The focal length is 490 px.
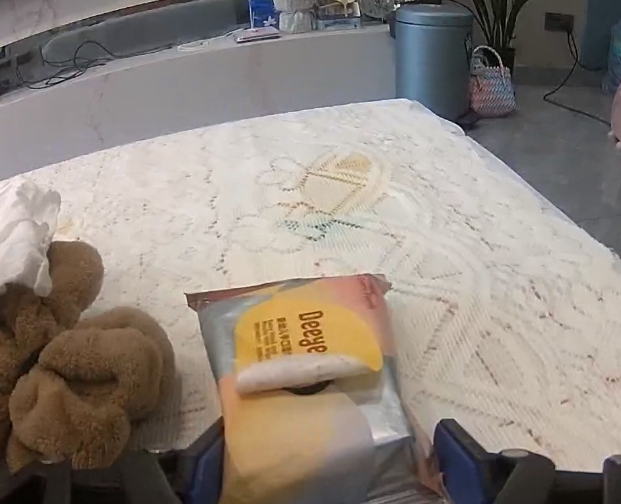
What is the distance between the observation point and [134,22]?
1.47 metres

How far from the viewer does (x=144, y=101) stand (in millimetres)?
1404

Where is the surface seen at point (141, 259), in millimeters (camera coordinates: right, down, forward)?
(-95, 3, 268)

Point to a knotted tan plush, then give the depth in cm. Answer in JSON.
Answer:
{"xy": [36, 388], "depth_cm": 13.8}

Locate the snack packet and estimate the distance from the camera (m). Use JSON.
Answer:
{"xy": [307, 388], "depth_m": 0.119}

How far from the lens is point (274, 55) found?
55.90 inches

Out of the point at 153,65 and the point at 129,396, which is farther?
the point at 153,65

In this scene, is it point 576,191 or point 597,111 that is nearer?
point 576,191

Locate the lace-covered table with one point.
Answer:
[478,276]

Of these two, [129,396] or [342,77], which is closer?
[129,396]

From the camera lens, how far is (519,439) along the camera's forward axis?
152 mm

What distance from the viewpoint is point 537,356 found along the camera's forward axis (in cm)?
18.4

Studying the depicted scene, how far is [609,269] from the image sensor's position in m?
0.23

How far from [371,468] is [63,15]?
5.768 feet

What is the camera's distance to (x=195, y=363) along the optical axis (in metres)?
0.20

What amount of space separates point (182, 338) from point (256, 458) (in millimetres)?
114

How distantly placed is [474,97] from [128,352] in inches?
60.40

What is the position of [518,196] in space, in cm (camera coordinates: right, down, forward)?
(13.2, -3.8, 29.4)

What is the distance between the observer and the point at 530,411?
0.531 feet

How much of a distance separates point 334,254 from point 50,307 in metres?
0.14
